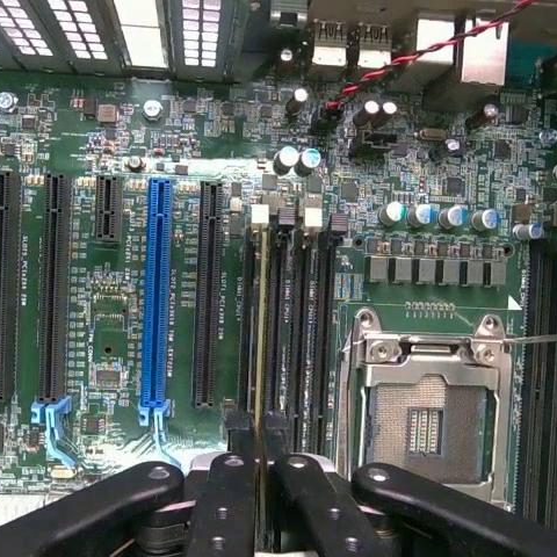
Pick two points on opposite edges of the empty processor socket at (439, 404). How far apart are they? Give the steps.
True size: about 7.6 cm
Edge pixels: (338, 398), (509, 409)
Size in pixels = sqrt((509 - 338)^2 + (409 - 398)^2) = 171 px
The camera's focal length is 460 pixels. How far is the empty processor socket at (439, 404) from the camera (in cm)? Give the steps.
Distance = focal length * true size / size in pixels = 460 * 7.6 / 171 = 20.4 cm
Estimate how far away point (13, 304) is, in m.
0.18
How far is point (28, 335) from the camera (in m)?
0.18
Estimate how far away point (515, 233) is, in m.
0.20
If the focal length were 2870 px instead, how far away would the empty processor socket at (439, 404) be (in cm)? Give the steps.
Distance = focal length * true size / size in pixels = 2870 * 7.6 / 171 = 127.6 cm
